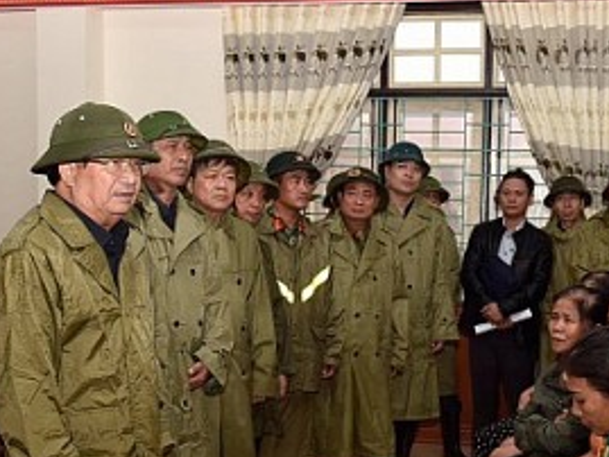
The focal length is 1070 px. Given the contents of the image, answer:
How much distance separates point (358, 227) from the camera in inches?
185

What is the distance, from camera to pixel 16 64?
20.4ft

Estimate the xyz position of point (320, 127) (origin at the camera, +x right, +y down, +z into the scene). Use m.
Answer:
(0.09, -0.54, 5.83)

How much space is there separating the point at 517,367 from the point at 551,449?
6.44 ft

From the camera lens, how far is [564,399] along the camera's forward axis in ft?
10.5

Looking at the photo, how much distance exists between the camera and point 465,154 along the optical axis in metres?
6.00

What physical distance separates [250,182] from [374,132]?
222cm

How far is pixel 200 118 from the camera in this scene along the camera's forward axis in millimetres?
6049

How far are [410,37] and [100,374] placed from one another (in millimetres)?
4253

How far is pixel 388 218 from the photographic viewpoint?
489 cm

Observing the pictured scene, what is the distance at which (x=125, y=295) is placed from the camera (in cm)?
228

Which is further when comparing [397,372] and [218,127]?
[218,127]

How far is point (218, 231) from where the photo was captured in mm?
3570

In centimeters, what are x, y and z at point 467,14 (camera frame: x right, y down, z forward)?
(90, -117, 595)

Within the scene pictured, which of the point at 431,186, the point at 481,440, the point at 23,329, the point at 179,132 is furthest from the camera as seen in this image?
the point at 431,186

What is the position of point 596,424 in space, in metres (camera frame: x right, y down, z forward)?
(0.72, 0.48, 2.56)

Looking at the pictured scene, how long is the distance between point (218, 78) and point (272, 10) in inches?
19.3

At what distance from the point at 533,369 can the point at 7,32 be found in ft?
11.5

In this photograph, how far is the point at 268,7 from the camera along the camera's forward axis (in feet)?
19.2

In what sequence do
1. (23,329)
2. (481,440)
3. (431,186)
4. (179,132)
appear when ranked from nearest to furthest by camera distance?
(23,329) → (179,132) → (481,440) → (431,186)

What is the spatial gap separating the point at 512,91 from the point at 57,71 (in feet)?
8.07

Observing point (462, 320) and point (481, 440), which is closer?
point (481, 440)

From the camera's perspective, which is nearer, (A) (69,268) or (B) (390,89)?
(A) (69,268)
